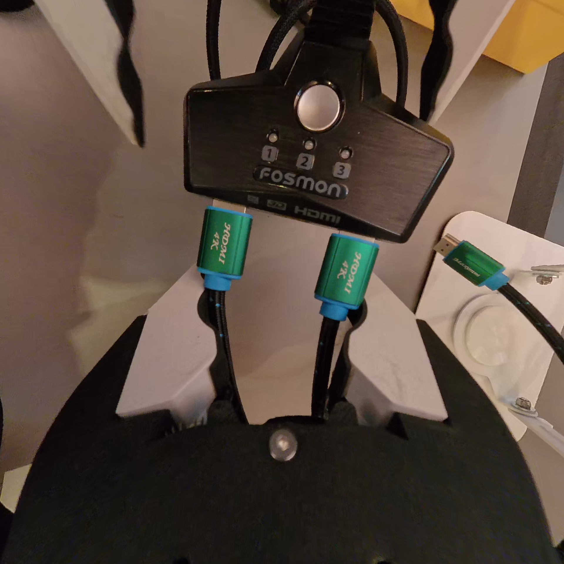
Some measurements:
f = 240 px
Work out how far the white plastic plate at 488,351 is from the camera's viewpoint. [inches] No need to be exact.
~10 inches
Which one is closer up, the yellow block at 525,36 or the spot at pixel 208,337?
The spot at pixel 208,337
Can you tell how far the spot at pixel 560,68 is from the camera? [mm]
~246 millimetres
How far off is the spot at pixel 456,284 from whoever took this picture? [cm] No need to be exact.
~24 centimetres
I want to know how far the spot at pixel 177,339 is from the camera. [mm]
~79 millimetres
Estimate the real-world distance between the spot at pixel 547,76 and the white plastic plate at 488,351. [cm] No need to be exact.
~29 centimetres
